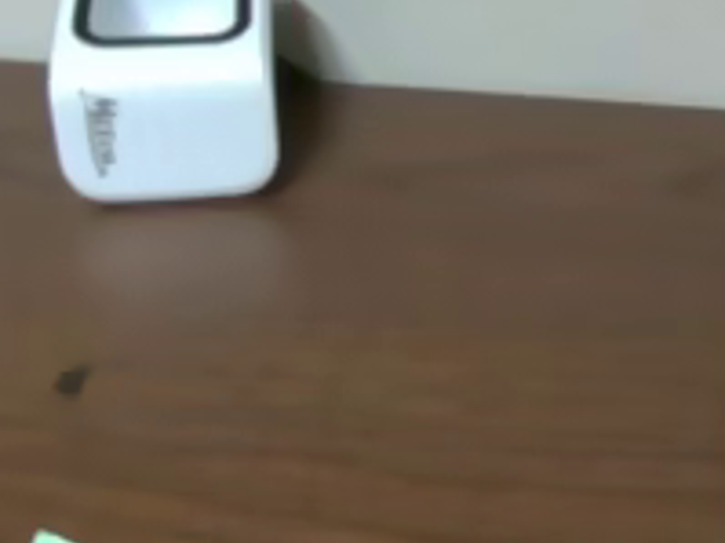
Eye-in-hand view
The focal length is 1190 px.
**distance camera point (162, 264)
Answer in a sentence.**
The camera depth at point (162, 264) is 491 millimetres.

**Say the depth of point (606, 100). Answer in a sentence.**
The estimated depth of point (606, 100) from the camera is 606 millimetres.

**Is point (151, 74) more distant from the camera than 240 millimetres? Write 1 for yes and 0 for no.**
1

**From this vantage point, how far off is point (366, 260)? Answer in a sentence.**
The camera is separated from point (366, 260) by 480 millimetres.

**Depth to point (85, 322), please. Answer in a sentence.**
The camera depth at point (85, 322) is 458 millimetres.

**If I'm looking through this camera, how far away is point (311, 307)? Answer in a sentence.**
The camera sees point (311, 307) at a depth of 454 millimetres.

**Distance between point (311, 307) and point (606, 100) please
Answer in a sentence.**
The real-world distance between point (311, 307) and point (606, 100) is approximately 233 millimetres.

